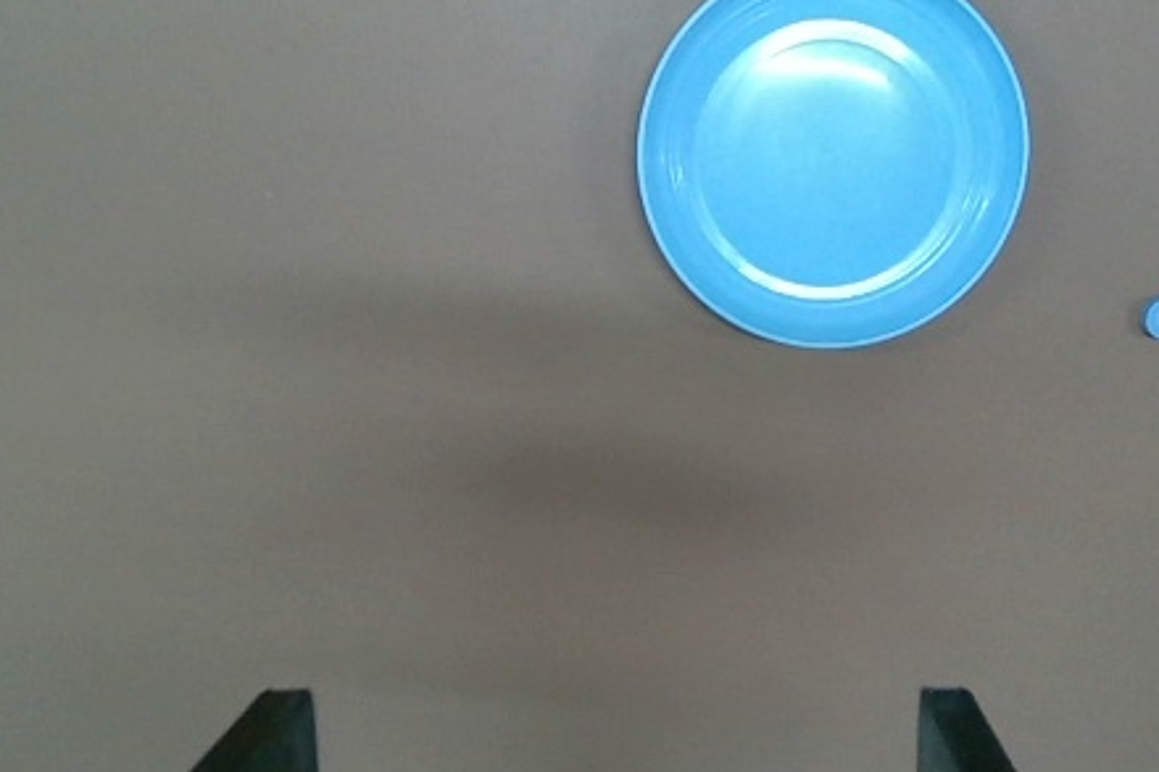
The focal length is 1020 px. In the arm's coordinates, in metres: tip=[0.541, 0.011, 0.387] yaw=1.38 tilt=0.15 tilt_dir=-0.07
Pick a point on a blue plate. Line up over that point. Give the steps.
Blue plate: at (831, 148)
Spot straight below the gripper: (651, 267)
Offset right in the image ≈ 0.093 m
Offset up in the image ≈ 0.061 m
Image right, in the arm's axes = (cos(yaw), sin(yaw)) = (cos(1.38), sin(1.38)) = (0.190, 0.982)
Image up, in the arm's axes = (-sin(yaw), cos(yaw)) = (-0.982, 0.190)
Move = offset right × image right + offset up × image up = 0.093 × (0.190, 0.982) + 0.061 × (-0.982, 0.190) = (-0.042, 0.103) m
Target = tip + move = (0.541, 0.011) + (-0.042, 0.103) = (0.499, 0.114) m
Length of the move = √((-0.042)² + 0.103²) = 0.111 m
Lined up before moving (within 0.02 m)? 0.111 ≥ 0.02, so no
